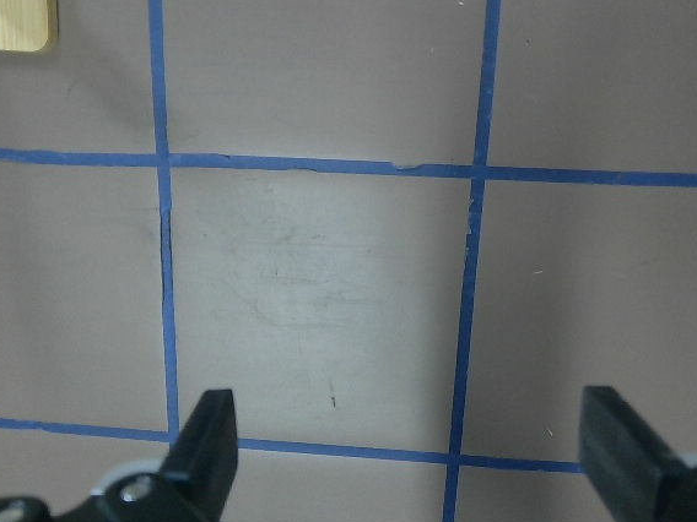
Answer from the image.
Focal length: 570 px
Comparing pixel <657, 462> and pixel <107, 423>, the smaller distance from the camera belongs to pixel <657, 462>.
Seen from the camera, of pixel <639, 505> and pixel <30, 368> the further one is pixel <30, 368>.
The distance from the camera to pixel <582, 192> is 41.5 cm.
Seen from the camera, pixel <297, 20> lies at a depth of 40.9 cm.
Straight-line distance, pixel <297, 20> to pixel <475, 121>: 14.6 cm.
